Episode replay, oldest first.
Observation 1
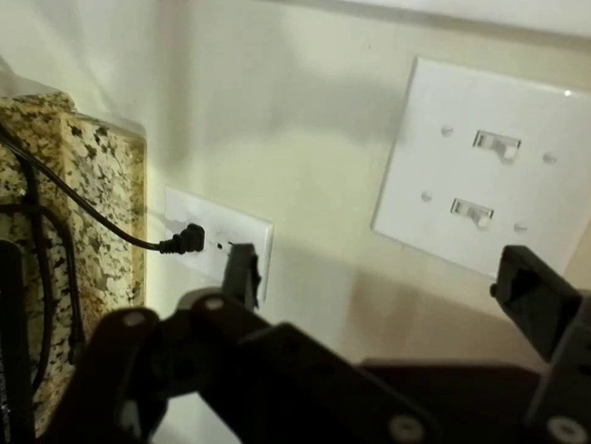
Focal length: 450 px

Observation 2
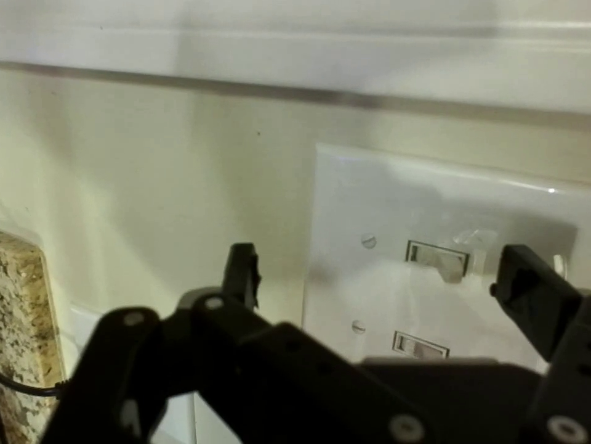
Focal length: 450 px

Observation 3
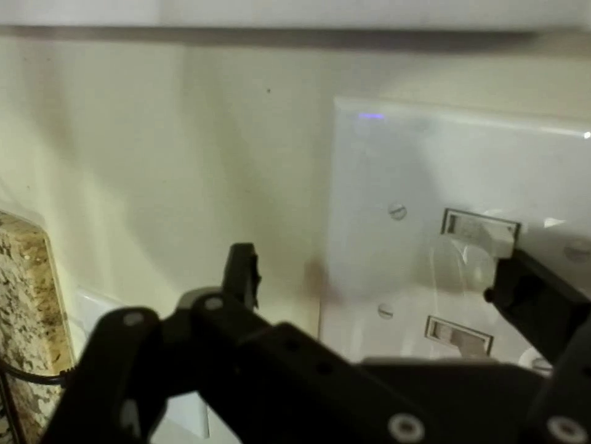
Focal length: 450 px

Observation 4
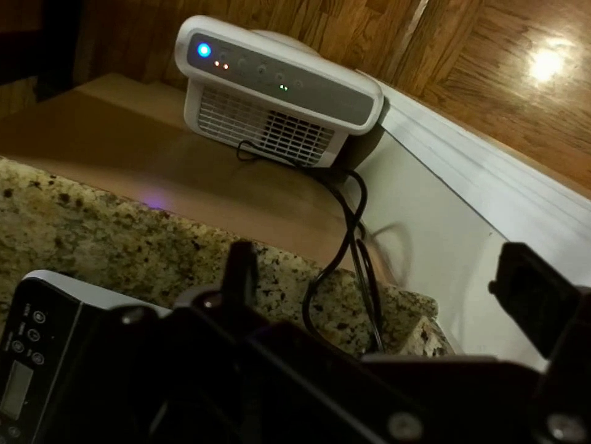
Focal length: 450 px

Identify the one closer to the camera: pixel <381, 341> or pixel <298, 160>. Pixel <381, 341>
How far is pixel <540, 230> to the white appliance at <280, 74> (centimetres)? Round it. About 61 cm
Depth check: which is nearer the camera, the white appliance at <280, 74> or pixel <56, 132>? Pixel <56, 132>
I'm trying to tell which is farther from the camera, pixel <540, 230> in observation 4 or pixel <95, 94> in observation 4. Pixel <95, 94> in observation 4
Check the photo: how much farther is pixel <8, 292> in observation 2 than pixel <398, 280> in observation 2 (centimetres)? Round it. About 17 cm
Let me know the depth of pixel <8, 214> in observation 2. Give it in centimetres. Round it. About 37 cm
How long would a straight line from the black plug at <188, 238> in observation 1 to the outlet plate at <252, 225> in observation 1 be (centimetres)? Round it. About 7 cm
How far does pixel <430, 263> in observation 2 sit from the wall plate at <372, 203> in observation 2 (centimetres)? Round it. About 4 cm
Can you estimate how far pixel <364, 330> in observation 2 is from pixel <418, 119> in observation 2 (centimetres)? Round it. About 10 cm
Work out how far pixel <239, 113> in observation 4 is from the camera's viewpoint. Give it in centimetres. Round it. About 99 cm
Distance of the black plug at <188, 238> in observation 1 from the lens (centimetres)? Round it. About 42 cm
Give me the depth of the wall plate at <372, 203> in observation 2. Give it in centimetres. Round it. About 20 cm
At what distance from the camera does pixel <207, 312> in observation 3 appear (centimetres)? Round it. About 11 cm
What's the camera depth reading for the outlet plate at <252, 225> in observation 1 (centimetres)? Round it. About 40 cm
